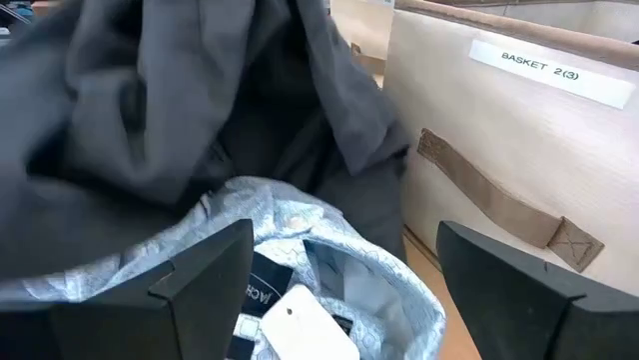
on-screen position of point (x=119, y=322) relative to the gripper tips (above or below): Below.
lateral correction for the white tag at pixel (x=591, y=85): Right.
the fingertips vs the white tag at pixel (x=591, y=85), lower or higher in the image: Lower.
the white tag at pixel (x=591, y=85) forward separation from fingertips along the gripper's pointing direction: 7.3 cm.
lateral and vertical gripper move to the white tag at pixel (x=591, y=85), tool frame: Right 12.5 cm / up 4.4 cm.
